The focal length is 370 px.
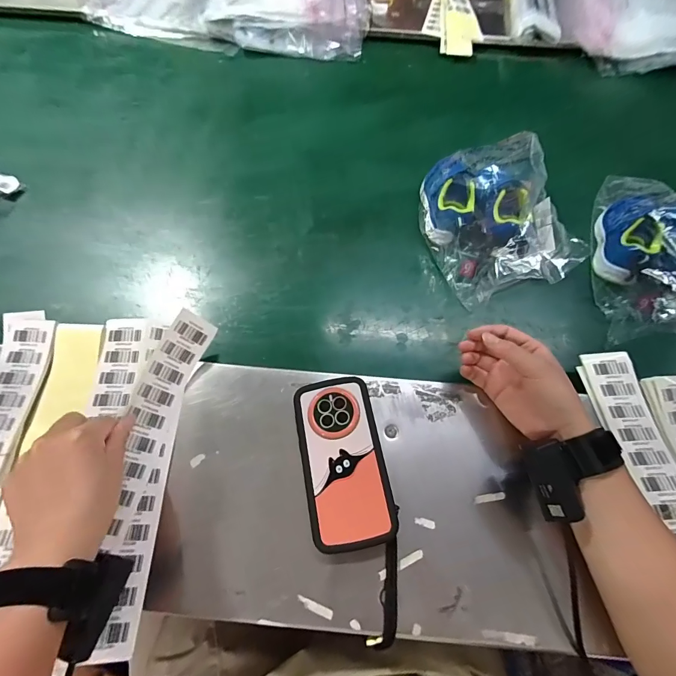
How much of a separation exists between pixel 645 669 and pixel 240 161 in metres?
0.767

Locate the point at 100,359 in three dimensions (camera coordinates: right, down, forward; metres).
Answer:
(-0.274, 0.025, 0.423)

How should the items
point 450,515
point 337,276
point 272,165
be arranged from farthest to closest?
point 272,165
point 337,276
point 450,515

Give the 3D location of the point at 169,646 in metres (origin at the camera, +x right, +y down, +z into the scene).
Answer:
(-0.178, 0.326, 0.388)

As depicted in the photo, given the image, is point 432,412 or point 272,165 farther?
point 272,165

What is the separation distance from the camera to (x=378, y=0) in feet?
2.723

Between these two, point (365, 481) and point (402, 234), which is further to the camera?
point (402, 234)

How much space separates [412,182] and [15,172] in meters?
0.645

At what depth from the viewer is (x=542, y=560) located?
0.371 metres

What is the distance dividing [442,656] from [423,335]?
337mm

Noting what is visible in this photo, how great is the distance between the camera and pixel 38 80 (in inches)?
28.31

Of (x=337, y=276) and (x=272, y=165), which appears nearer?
(x=337, y=276)

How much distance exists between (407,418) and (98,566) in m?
0.306

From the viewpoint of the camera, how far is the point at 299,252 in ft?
1.760

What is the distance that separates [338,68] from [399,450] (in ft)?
2.548

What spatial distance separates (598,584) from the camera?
1.079 ft

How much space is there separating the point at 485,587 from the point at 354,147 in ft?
2.137

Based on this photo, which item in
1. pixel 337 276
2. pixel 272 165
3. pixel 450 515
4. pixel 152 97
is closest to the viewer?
pixel 450 515

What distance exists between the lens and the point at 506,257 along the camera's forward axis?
0.397 m

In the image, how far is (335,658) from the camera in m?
0.368

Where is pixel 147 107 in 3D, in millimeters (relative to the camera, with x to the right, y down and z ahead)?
(-359, -436, 694)

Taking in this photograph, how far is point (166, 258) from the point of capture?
0.533m

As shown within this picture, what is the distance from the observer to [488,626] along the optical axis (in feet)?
1.073
